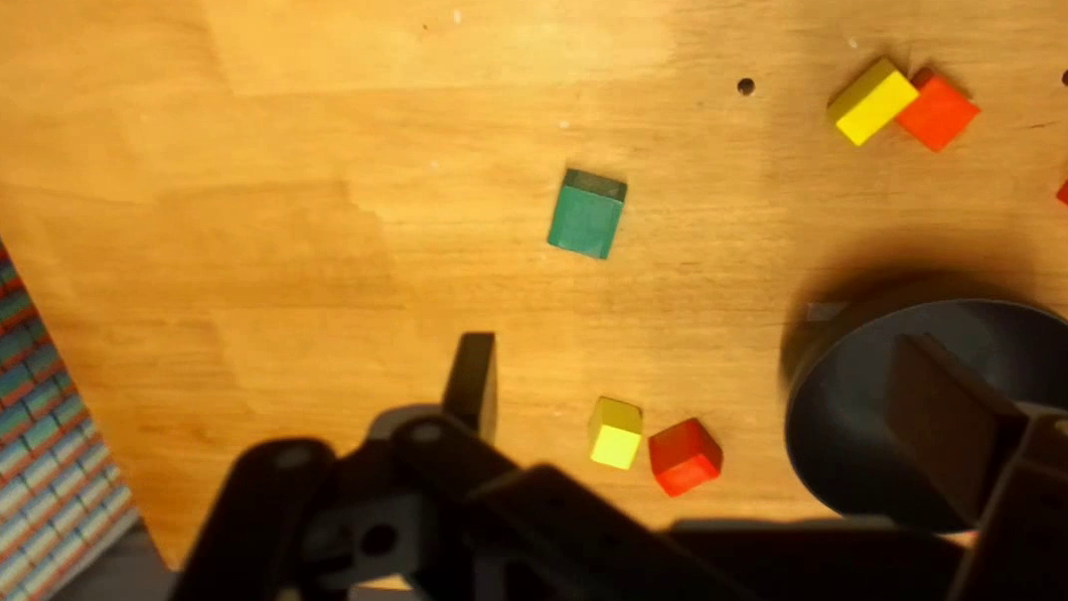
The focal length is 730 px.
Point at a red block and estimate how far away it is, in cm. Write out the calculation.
Position in the image: (685, 457)
Endpoints: (652, 472), (715, 441)
Size in pixels = sqrt((715 - 652)^2 + (472 - 441)^2) = 70 px
Physical size ≈ 4.9 cm
Distance = focal length * physical size / size in pixels = 730 * 4.9 / 70 = 51.1 cm
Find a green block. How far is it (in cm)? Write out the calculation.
Position in the image: (588, 215)
Endpoints: (576, 252), (597, 175)
Size in pixels = sqrt((597 - 576)^2 + (252 - 175)^2) = 80 px
Physical size ≈ 4.6 cm
Distance = focal length * physical size / size in pixels = 730 * 4.6 / 80 = 42.0 cm
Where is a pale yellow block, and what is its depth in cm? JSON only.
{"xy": [615, 430], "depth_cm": 49.3}
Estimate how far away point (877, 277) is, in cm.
43.8
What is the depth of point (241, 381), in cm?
56.1
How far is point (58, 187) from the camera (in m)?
0.494
